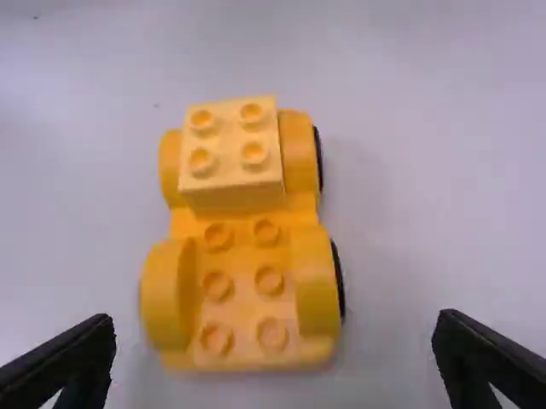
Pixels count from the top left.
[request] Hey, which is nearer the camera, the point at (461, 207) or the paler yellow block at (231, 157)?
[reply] The paler yellow block at (231, 157)
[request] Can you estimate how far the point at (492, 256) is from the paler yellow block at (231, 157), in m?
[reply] About 0.100 meters
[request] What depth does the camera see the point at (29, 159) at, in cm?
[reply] About 16.9 centimeters
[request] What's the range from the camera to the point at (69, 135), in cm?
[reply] About 17.5 centimeters
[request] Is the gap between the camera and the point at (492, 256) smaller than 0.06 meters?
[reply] No
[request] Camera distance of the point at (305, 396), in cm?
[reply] About 10.6 centimeters
